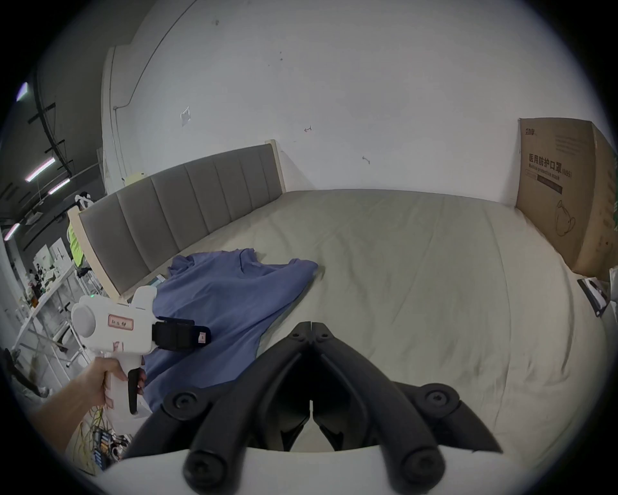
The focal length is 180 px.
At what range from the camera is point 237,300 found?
0.356 meters

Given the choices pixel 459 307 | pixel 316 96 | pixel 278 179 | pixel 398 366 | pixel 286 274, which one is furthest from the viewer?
pixel 278 179

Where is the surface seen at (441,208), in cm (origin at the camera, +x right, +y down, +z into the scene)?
(53.4, -15.6, 59.9)

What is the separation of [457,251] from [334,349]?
468mm

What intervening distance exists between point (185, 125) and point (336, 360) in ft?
7.619

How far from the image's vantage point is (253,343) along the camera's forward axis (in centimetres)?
26.2

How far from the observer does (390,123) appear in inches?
29.14

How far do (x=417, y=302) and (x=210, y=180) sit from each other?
895mm

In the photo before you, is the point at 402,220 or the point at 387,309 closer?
the point at 387,309

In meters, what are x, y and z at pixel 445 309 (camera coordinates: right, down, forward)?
(0.235, 0.105, 0.245)

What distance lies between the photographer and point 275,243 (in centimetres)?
55.6

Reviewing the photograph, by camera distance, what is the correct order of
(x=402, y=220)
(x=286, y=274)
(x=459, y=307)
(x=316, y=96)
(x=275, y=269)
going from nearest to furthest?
(x=459, y=307)
(x=286, y=274)
(x=275, y=269)
(x=402, y=220)
(x=316, y=96)

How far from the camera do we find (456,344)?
187 millimetres

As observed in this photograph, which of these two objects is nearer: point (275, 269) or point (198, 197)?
point (275, 269)

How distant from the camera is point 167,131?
1.583 metres

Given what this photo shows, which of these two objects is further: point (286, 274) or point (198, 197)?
point (198, 197)

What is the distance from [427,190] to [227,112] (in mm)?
1547

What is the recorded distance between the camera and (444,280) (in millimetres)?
299

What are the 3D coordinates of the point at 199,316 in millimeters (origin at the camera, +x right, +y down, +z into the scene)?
(-231, 145, 326)

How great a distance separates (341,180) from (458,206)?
66.6 centimetres

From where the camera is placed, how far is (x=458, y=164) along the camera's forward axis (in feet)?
2.183

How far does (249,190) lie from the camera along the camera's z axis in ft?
3.155

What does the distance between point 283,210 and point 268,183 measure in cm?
35.7
